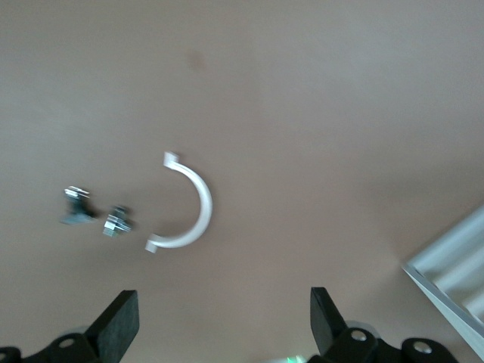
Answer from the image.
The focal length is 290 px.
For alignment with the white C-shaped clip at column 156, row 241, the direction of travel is left.
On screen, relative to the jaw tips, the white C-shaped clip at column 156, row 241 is higher.
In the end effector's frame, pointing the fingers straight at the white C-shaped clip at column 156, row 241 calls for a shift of 0.158 metres to the left and 0.081 metres down.
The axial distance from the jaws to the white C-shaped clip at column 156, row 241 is 0.389 metres.
